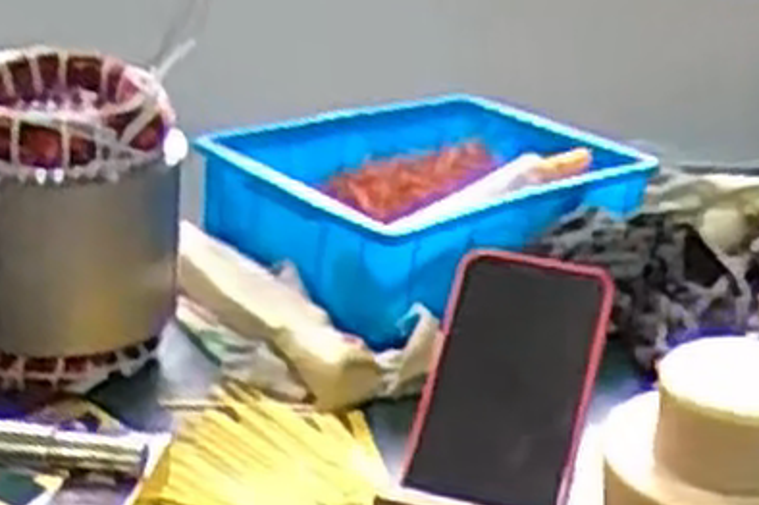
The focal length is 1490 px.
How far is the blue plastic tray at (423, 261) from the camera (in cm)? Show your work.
Edge pixels: (200, 227), (656, 159)
Real size ≈ 31.7 cm
Size in the image = √((656 − 200)² + (227 − 159)²) = 461 px
Depth = focal length × real size / size in the image = 1490 × 31.7 / 461 = 102.5 cm
